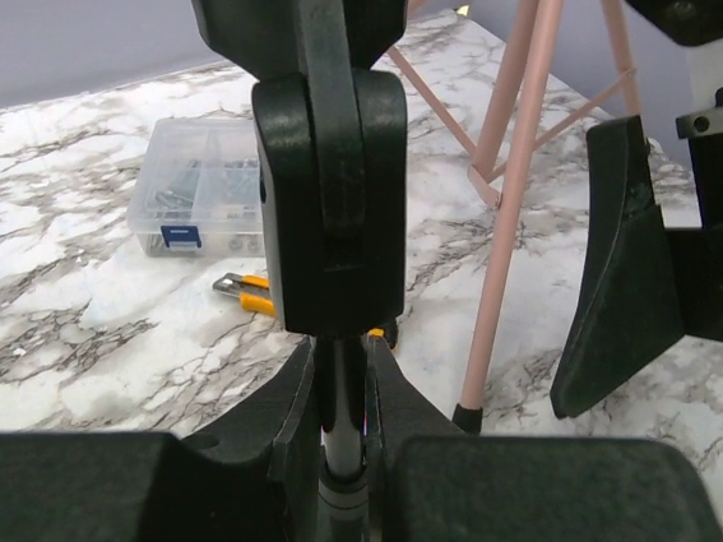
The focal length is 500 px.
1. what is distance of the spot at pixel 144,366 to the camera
The depth is 13.7 in.
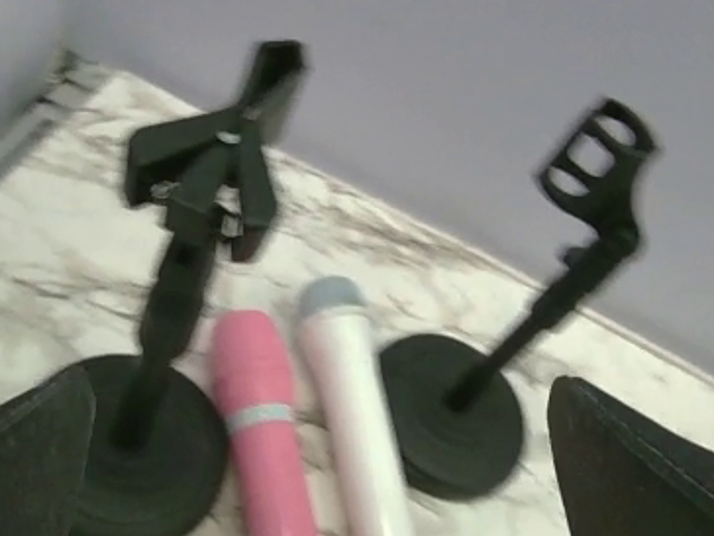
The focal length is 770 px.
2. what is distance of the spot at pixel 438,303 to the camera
The depth is 22.0 in.
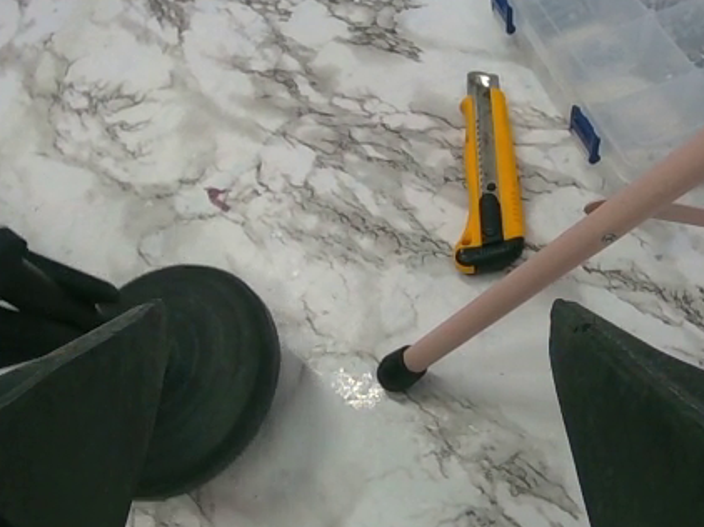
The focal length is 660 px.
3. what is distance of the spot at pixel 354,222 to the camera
The depth is 15.9 in.
